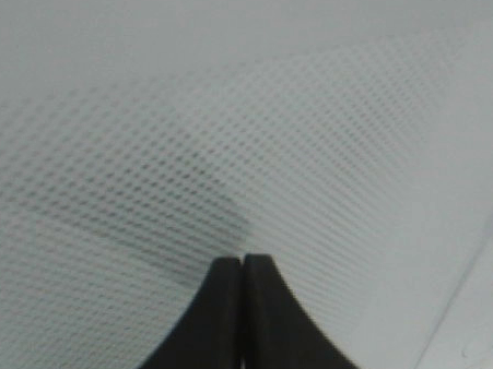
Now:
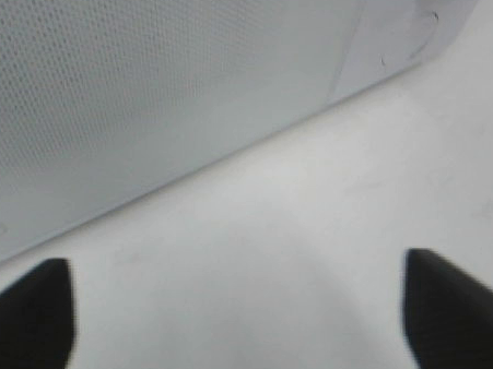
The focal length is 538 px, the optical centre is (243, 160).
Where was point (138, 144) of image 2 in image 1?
out of view
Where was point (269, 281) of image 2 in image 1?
out of view
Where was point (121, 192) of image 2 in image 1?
out of view
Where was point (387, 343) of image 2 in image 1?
out of view
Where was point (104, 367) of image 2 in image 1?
out of view
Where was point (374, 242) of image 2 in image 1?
out of view
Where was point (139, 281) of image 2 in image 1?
out of view
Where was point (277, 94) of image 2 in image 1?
out of view
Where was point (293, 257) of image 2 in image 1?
out of view
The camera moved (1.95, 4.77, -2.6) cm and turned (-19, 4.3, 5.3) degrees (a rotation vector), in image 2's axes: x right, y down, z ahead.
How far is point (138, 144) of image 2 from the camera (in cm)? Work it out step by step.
In image 1: out of view, so can't triangulate
Estimated depth ≈ 22.9 cm
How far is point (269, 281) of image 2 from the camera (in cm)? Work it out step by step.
In image 1: out of view, so can't triangulate
Estimated depth ≈ 26.3 cm
